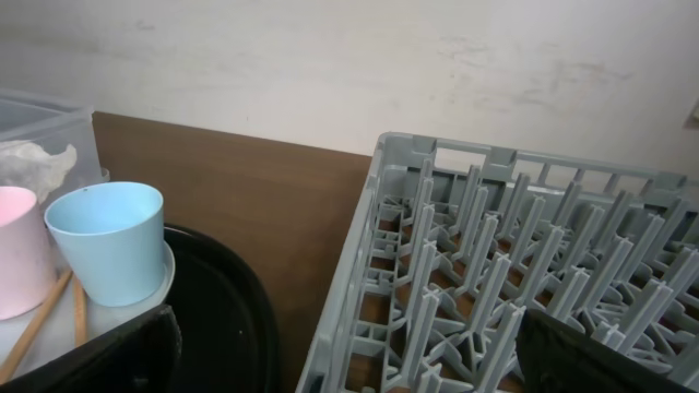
estimated depth of the blue cup at (108, 240):
24.3 cm
